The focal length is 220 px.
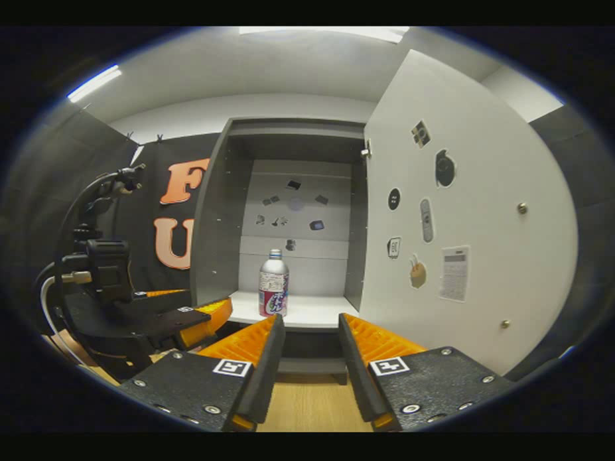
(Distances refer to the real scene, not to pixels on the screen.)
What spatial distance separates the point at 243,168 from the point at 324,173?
0.976ft

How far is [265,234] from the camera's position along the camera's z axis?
2.316ft

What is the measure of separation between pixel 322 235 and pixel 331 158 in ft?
1.001

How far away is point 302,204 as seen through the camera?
0.730 m

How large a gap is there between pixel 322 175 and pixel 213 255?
0.494 m

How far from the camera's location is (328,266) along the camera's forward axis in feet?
2.270

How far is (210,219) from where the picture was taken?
1.496ft

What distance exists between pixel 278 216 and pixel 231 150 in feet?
0.994

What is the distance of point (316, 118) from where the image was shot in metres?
0.497

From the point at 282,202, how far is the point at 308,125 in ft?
1.044

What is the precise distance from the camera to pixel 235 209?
0.623 m

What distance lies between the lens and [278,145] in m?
0.608

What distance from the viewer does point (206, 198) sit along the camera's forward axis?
1.382 ft

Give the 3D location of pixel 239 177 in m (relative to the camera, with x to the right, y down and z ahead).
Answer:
(-0.212, -0.189, 0.619)

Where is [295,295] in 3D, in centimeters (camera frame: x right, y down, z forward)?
(-4.0, 24.7, 67.7)

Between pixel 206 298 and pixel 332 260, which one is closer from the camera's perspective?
pixel 206 298

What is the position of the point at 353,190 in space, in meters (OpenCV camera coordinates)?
(0.157, -0.156, 0.703)

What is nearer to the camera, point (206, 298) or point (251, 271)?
point (206, 298)

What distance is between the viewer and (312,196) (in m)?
0.737

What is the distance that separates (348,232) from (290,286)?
11.23 inches
